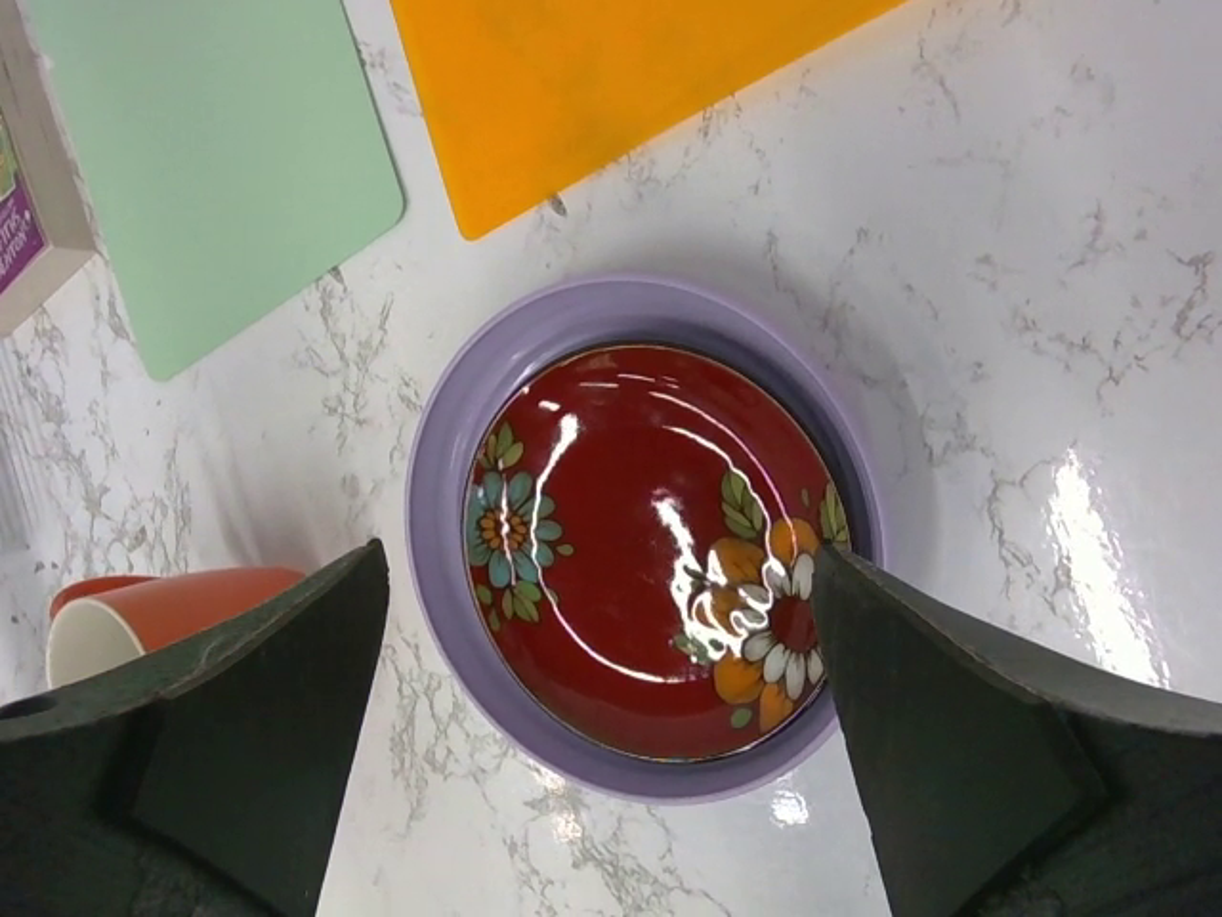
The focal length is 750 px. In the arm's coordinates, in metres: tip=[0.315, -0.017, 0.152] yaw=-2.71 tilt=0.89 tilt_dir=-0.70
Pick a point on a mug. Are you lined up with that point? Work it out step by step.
Mug: at (100, 644)
Spot straight below the gripper: (768, 493)
Error right in the image ~ -0.292 m
Error up in the image ~ -0.077 m
Image right, in the arm's axes = (cos(yaw), sin(yaw)) = (cos(-2.71), sin(-2.71)) = (-0.908, -0.418)
Image up, in the arm's axes = (-sin(yaw), cos(yaw)) = (0.418, -0.908)
Move = error right * image right + error up * image up = -0.292 * (-0.908, -0.418) + (-0.077) * (0.418, -0.908) = (0.233, 0.192) m
New position = tip + move = (0.315, -0.017) + (0.233, 0.192) = (0.548, 0.175) m
Distance to move = sqrt(0.233**2 + 0.192**2) = 0.302 m
Lined up (within 0.02 m)? 0.302 >= 0.02, so no
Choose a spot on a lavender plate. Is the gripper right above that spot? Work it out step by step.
Lavender plate: at (558, 323)
Spot straight below the gripper: (768, 493)
Error right in the image ~ -0.082 m
Error up in the image ~ 0.062 m
Image right, in the arm's axes = (cos(yaw), sin(yaw)) = (cos(-2.71), sin(-2.71)) = (-0.908, -0.418)
Image up, in the arm's axes = (-sin(yaw), cos(yaw)) = (0.418, -0.908)
Move = error right * image right + error up * image up = -0.082 * (-0.908, -0.418) + 0.062 * (0.418, -0.908) = (0.100, -0.022) m
New position = tip + move = (0.315, -0.017) + (0.100, -0.022) = (0.415, -0.039) m
Distance to move = sqrt(0.100**2 + (-0.022)**2) = 0.102 m
Lined up (within 0.02 m)? 0.102 >= 0.02, so no
